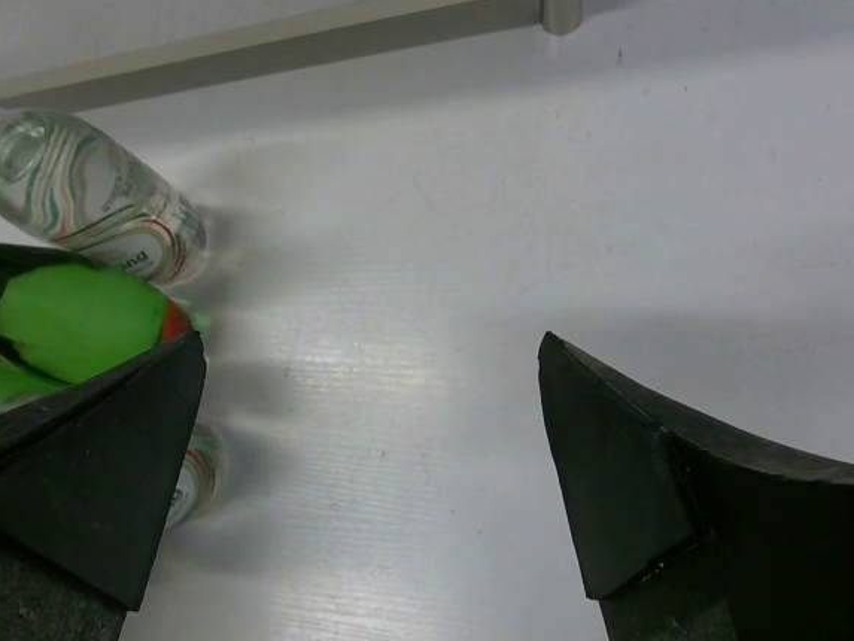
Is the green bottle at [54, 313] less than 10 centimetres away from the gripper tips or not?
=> no
